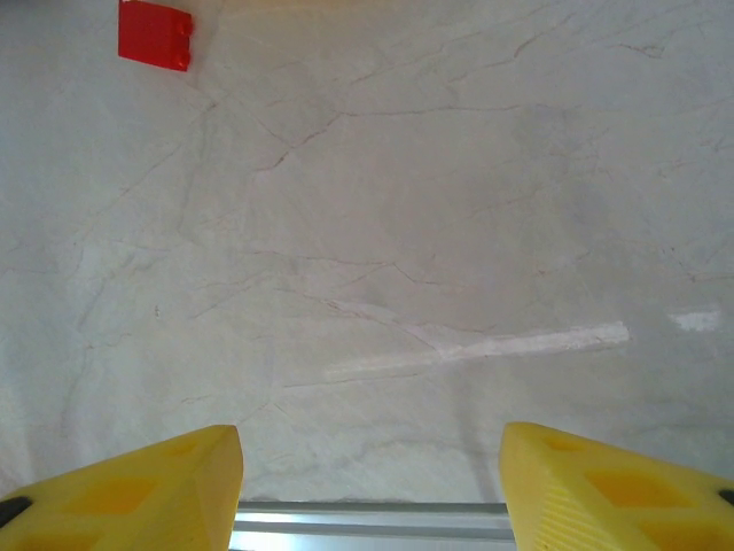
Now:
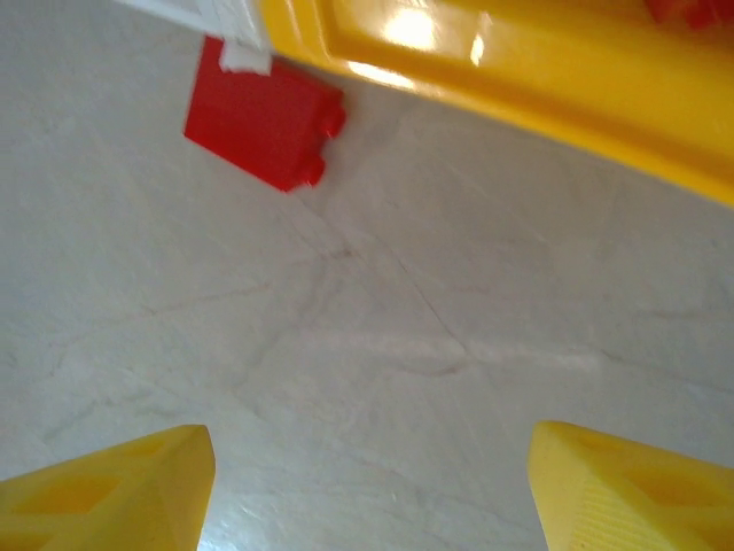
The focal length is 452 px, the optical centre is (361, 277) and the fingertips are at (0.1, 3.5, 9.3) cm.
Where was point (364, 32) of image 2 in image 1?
out of view
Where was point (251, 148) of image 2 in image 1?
[149, 50]
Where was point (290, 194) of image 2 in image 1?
[180, 80]
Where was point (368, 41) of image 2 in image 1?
out of view
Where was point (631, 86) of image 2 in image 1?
out of view
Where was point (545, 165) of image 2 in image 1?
[285, 18]
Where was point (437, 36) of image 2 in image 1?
out of view
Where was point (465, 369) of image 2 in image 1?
[287, 155]
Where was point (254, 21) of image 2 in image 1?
out of view
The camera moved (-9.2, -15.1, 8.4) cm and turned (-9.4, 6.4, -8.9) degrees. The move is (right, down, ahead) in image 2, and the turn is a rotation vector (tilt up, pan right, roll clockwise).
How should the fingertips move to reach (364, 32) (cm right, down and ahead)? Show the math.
Match in image 1: out of view, so can't triangulate
Estimated depth ~ 8.8 cm
Right of the camera = (x - centre x) * depth / focal length = (364 - 361) * 8.8 / 452 = 0.1 cm
Down from the camera = (y - centre y) * depth / focal length = (32 - 277) * 8.8 / 452 = -4.8 cm
Offset = (right, down, depth) - fingertips = (0.1, -4.8, 8.8) - (0.1, 3.5, 9.3) = (0.0, -8.3, -0.5) cm
If I closed now, would that point be between the fingertips? no
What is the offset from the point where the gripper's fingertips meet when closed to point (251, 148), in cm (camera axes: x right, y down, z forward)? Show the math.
Match in image 1: (149, 50)
Lens distortion: small
With the camera's turn undone = (149, 50) rotated by (9.4, -6.4, 8.9) degrees = (106, -112)
Shift in y = -112 - 148 = -260 px
Pixels from centre = -112 - 277 = -389 px
Depth = (focal length * move down - pixels from centre * move ahead) / shift = (452 * (-15.1) - (-389) * 8.4) / (-260) = (-6825.2 - (-3267.6)) / (-260) = -3557.6 / (-260) = 13.7 cm
Right of the camera = (x - centre x) * depth / focal length = (251 - 361) * 13.7 / 452 = -3.3 cm
Down from the camera = (y - centre y) * depth / focal length = (148 - 277) * 13.7 / 452 = -3.9 cm
Offset = (right, down, depth) - fingertips = (-3.3, -3.9, 13.7) - (0.1, 3.5, 9.3) = (-3.4, -7.4, 4.4) cm
If I closed now, would that point be between the fingertips? no
